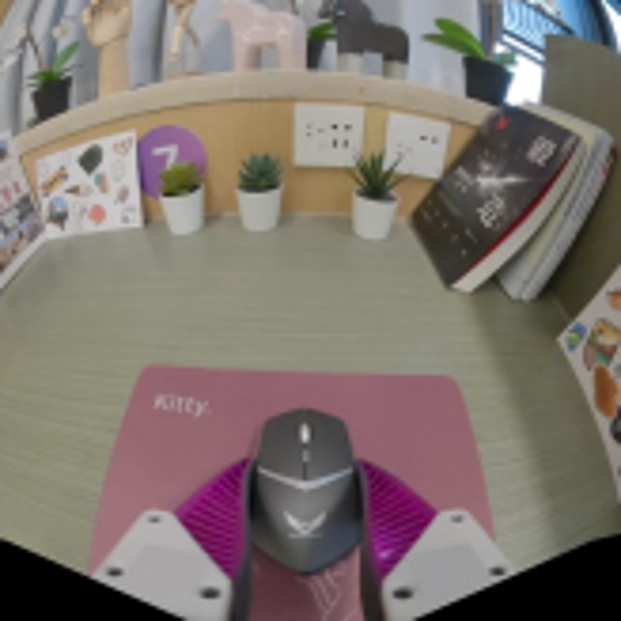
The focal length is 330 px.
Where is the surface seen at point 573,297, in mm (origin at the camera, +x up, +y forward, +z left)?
(26, 327, -343)

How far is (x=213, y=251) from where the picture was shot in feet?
1.27

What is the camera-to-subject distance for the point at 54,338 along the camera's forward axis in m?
0.27

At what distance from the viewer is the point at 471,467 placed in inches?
7.61

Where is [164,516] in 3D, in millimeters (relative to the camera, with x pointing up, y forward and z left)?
(-68, 87, 49)

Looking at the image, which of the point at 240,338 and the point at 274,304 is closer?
the point at 240,338

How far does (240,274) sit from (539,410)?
33.0cm

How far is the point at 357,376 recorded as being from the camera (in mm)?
253

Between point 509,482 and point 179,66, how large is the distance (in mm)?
905

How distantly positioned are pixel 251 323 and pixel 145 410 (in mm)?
122

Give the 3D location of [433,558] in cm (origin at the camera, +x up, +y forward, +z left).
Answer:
(-6.8, 6.8, -3.6)

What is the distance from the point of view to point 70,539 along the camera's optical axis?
0.436ft

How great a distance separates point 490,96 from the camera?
0.36 metres

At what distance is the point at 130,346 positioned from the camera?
26.8 centimetres

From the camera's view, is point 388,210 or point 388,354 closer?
point 388,354

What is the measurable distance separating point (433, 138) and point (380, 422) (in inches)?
14.98

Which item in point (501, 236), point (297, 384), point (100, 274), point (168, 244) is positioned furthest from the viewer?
point (168, 244)

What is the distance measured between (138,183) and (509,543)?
22.74 inches

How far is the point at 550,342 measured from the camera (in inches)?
11.73

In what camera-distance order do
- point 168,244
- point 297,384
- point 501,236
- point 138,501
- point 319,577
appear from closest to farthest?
point 319,577 < point 138,501 < point 297,384 < point 501,236 < point 168,244

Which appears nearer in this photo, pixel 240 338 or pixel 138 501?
pixel 138 501

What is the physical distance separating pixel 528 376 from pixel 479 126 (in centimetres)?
34.7

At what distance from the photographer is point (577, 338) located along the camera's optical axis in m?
0.27
